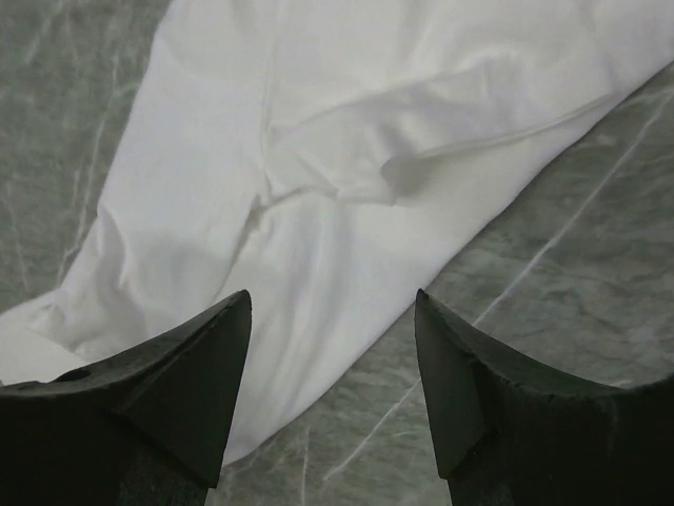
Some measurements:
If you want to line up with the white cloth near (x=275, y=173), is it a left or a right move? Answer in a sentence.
Relative to the end effector, the white cloth near (x=275, y=173) falls on the left.
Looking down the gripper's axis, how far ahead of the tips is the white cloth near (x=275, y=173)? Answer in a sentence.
Ignoring sideways offset, the white cloth near (x=275, y=173) is ahead of the fingertips along the tool axis by 12.2 cm.
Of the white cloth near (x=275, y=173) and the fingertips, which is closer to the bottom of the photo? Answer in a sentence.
The fingertips are nearer the bottom of the photo than the white cloth near (x=275, y=173).
